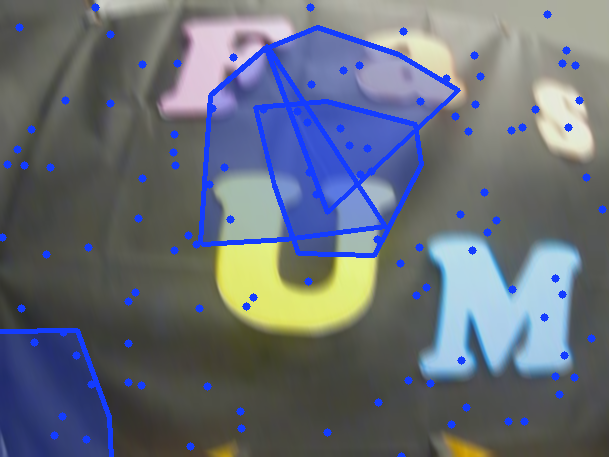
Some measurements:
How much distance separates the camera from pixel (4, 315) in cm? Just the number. 65.7
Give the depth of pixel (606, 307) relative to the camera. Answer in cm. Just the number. 70.4
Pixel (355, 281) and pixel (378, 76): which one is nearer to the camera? pixel (355, 281)
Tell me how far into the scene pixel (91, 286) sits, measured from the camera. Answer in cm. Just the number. 72.4
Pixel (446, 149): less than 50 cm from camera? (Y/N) N
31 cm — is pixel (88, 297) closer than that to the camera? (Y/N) N
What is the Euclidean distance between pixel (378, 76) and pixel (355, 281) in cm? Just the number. 54.4
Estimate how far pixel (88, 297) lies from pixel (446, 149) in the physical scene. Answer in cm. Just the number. 83.7
